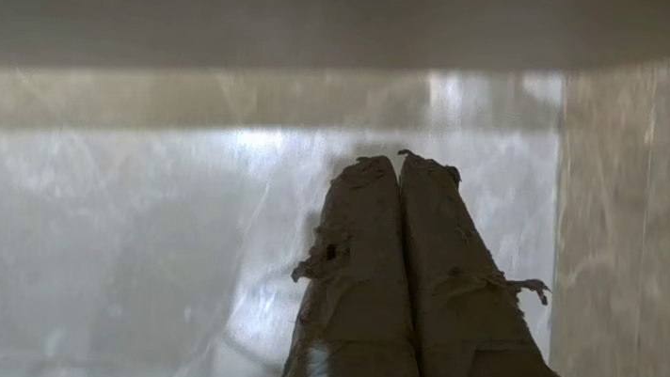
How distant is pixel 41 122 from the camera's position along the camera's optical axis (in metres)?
0.538

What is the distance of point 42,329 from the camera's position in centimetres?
55.6

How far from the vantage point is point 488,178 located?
559 millimetres

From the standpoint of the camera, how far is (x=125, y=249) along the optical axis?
1.813ft

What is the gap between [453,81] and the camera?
0.552 meters

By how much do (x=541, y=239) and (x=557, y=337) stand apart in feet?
0.312

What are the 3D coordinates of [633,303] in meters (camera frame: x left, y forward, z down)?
(-0.219, 0.437, 0.084)

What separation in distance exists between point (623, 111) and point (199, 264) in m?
0.377

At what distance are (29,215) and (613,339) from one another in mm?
505

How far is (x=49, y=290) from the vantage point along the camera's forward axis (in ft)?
1.814

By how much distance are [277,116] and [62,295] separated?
0.255m

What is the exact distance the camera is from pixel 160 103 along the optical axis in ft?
1.781

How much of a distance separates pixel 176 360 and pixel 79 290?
10.9 cm

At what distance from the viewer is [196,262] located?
55.7cm

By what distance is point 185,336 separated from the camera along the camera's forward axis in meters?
0.563

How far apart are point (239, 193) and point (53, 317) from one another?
0.206 m

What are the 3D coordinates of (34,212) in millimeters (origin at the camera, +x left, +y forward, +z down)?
(268, 545, 21)

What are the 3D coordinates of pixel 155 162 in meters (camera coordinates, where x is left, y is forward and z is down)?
(0.160, 0.547, -0.023)
